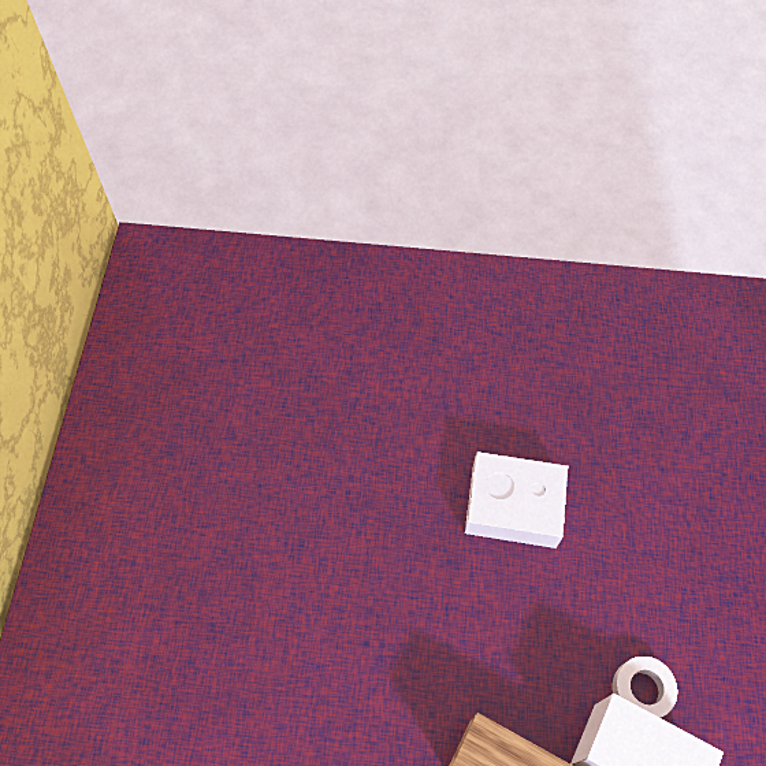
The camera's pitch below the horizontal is 63 deg.
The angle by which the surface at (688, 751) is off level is 0 deg.
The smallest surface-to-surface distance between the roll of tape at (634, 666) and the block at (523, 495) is 12.9 centimeters.
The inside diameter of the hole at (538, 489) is 1.5 centimeters.
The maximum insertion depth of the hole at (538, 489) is 0.3 centimeters.
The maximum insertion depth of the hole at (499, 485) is 0.4 centimeters.
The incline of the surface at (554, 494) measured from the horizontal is 0 deg.
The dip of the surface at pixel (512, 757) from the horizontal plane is 0 deg.
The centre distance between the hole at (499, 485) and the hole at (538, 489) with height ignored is 4.0 centimeters.
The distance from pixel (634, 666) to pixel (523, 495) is 19.3 centimeters.
